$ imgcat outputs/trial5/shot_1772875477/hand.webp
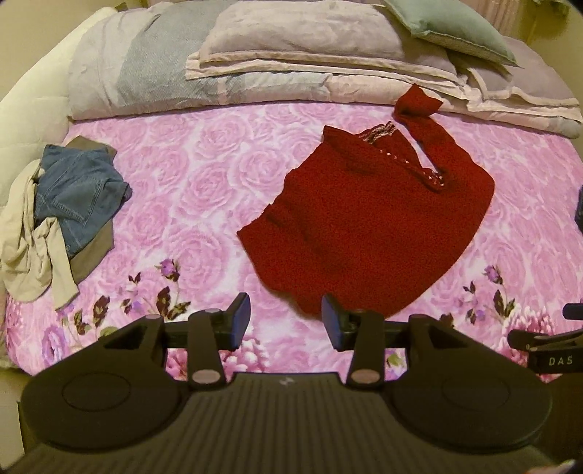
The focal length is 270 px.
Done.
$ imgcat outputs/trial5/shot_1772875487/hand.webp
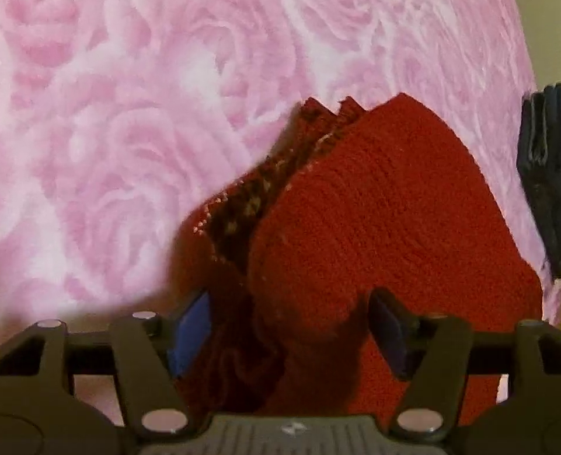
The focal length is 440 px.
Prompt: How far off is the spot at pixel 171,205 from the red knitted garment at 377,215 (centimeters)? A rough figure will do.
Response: 8

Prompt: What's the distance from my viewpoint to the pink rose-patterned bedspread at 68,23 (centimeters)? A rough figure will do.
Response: 15

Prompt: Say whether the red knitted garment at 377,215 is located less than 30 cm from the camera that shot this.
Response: yes

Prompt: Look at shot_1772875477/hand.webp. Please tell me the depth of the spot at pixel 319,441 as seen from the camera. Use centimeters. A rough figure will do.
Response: 4

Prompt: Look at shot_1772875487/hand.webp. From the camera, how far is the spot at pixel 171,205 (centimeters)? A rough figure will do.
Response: 18

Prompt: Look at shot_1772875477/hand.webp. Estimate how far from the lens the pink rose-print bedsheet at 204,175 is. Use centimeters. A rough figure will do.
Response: 56

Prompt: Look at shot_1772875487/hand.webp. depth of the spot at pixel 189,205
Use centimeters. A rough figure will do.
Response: 19

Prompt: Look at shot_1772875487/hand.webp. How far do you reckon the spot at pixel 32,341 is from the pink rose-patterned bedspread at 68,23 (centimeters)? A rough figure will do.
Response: 13

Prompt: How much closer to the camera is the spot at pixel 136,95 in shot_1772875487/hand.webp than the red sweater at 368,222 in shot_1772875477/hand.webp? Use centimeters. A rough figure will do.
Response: 31

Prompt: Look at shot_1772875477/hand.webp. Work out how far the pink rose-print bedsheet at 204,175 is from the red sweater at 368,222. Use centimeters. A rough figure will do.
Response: 35

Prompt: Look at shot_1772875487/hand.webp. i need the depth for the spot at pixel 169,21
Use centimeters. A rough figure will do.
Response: 18

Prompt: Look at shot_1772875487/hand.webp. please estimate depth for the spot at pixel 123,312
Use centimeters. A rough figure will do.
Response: 16

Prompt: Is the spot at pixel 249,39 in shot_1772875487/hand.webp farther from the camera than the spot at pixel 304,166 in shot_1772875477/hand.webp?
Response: no

